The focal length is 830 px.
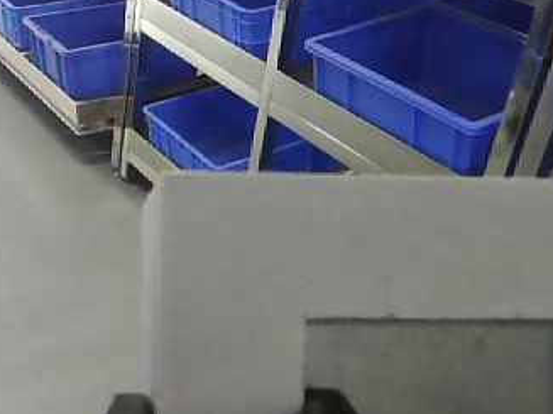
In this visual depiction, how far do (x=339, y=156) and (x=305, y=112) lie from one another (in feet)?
0.445

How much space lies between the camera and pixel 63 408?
1.579 m

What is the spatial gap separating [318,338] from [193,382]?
0.022 m

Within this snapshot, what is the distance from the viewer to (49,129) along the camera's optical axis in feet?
9.091

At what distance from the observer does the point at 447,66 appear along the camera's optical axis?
6.085 ft

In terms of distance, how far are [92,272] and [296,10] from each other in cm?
79.7

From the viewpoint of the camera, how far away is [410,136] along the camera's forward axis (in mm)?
1530

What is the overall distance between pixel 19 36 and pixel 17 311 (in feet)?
4.007

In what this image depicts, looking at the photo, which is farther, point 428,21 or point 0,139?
point 0,139

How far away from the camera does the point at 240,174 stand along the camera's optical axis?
0.378 feet

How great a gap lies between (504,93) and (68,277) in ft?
3.538

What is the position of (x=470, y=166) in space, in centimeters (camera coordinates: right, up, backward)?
(32.6, 6.7, -143.1)

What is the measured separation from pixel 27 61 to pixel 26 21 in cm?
15.7

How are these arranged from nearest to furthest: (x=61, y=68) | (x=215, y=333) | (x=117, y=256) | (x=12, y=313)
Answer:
(x=215, y=333)
(x=12, y=313)
(x=117, y=256)
(x=61, y=68)

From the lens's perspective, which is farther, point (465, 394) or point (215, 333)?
point (465, 394)

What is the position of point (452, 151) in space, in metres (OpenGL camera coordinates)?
(0.300, 0.094, -1.452)

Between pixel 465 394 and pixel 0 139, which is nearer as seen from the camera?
pixel 465 394

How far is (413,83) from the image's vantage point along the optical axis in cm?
189.6

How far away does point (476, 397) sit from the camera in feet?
0.446

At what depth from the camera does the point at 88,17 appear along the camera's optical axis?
8.907ft

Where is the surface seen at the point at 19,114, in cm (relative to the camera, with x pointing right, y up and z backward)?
(-88.6, 32.1, -285.3)

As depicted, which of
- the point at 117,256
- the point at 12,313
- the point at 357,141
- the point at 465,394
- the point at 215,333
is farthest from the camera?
the point at 117,256

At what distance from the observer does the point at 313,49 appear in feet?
5.511
